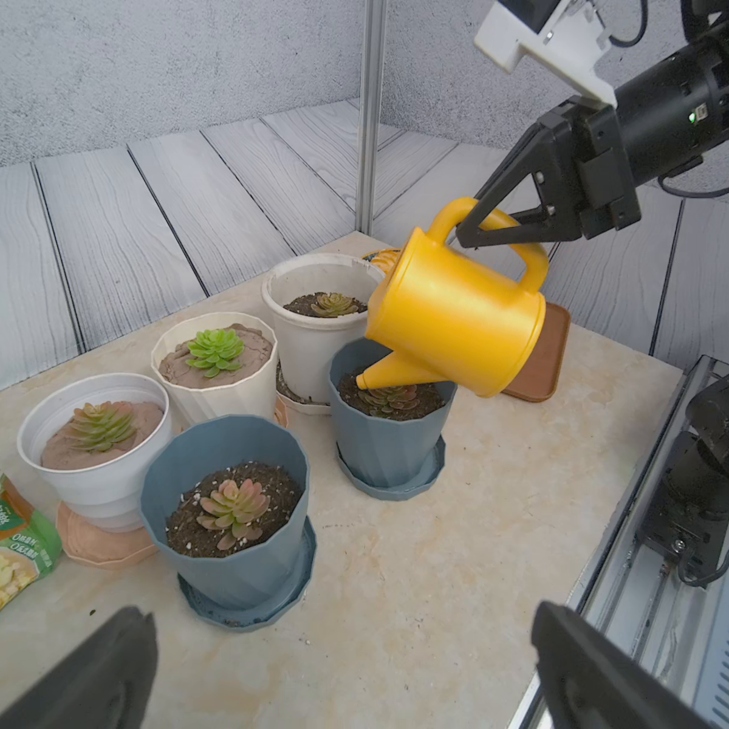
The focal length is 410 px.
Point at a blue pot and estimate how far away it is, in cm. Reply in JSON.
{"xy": [239, 581], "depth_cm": 31.5}
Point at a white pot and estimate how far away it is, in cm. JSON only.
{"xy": [101, 489], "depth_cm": 36.0}
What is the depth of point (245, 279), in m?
0.83
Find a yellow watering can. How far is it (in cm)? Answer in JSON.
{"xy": [457, 320], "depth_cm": 30.7}
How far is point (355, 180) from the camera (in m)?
0.94
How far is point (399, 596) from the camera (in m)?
0.39
